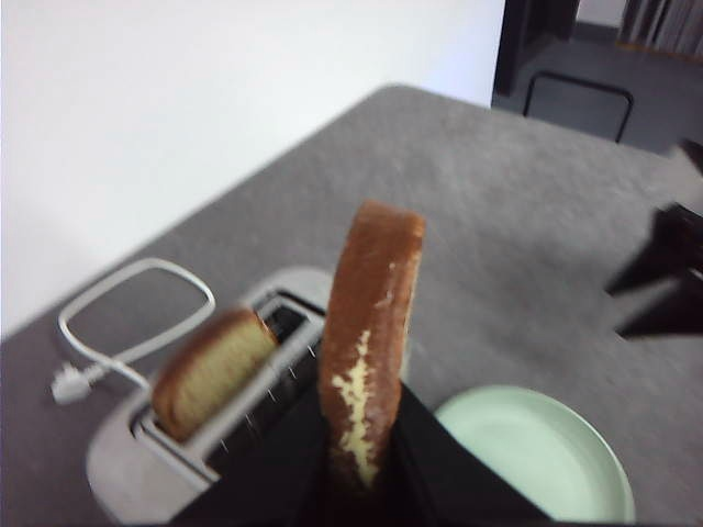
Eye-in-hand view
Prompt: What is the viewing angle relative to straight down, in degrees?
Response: 46 deg

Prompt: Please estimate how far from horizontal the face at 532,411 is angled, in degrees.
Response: 36 deg

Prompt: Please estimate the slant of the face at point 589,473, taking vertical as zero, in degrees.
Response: 88 deg

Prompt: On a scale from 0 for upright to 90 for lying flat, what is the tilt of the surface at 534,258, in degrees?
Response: 90 deg

